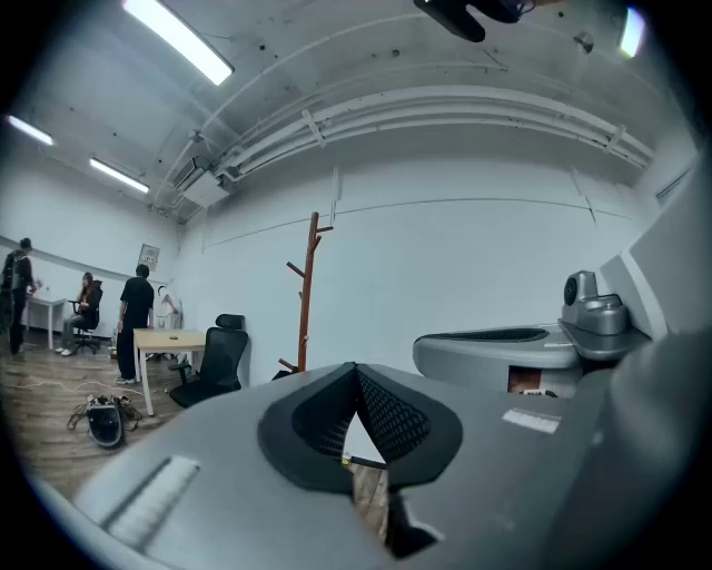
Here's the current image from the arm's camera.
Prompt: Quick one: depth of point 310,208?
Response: 163cm.

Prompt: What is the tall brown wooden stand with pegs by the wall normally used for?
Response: Hanging coats and hats

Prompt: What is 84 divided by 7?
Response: 12

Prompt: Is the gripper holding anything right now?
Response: No, the gripper doesn't appear to be holding anything.

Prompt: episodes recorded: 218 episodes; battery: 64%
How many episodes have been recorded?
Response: 218 episodes have been recorded.

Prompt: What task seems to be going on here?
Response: No clear task can be made out, though a few people are standing or sitting in the room.

